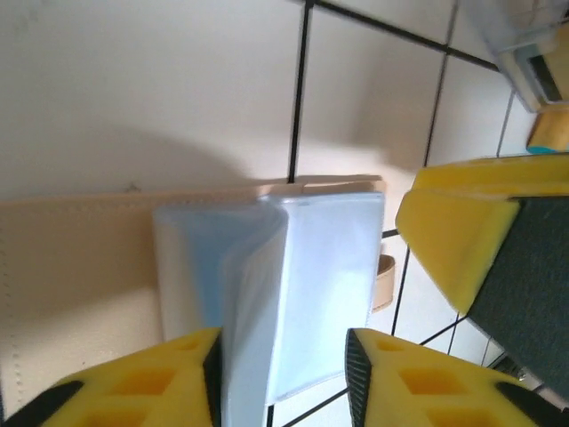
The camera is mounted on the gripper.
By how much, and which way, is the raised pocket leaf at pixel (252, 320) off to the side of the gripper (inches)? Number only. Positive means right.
-0.4
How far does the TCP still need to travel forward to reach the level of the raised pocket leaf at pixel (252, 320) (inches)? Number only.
0.5
